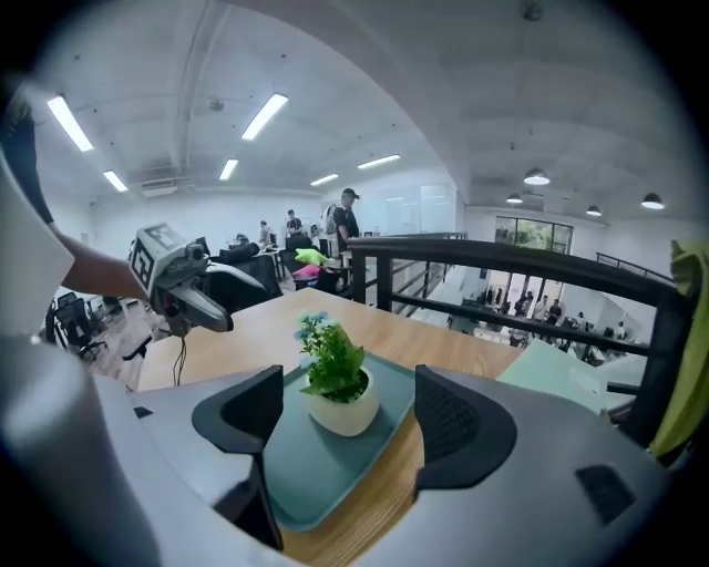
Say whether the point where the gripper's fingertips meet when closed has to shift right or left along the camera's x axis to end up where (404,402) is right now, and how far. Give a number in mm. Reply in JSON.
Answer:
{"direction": "right", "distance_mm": 105}

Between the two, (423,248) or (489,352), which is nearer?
(489,352)

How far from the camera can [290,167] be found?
16.238ft

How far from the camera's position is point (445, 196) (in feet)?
12.846

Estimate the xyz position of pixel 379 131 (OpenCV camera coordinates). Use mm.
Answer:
(721, -3910, 3330)

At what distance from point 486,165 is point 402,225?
10.826 ft

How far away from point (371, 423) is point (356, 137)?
17.740 feet

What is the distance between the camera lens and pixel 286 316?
25.06 inches

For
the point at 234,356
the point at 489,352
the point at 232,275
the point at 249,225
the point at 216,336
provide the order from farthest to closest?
the point at 249,225, the point at 216,336, the point at 234,356, the point at 489,352, the point at 232,275

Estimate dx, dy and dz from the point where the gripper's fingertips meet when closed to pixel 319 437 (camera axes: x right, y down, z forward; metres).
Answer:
(-0.043, 0.191, 0.104)

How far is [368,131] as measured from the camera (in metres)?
3.333

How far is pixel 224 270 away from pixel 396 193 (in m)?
5.557

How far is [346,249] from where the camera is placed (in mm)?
2277

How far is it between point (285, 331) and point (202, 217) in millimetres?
5580

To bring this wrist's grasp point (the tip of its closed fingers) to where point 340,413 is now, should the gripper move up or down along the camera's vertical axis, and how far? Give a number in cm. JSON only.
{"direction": "down", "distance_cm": 12.9}

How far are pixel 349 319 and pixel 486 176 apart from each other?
691.6 cm

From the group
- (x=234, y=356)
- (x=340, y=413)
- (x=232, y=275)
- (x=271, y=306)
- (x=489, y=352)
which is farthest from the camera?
(x=271, y=306)

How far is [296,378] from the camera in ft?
1.098

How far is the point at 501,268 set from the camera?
409 millimetres

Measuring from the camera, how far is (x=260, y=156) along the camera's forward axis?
389.1cm

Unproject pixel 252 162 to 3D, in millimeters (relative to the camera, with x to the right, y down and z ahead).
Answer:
(-3092, -3858, 4094)

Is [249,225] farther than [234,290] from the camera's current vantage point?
Yes

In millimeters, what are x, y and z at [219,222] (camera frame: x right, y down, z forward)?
(-3970, -1924, 4147)

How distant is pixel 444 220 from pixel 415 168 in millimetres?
1784

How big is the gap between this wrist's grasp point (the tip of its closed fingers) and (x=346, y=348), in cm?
12.6

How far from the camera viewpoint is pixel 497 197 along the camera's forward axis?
13.708 ft
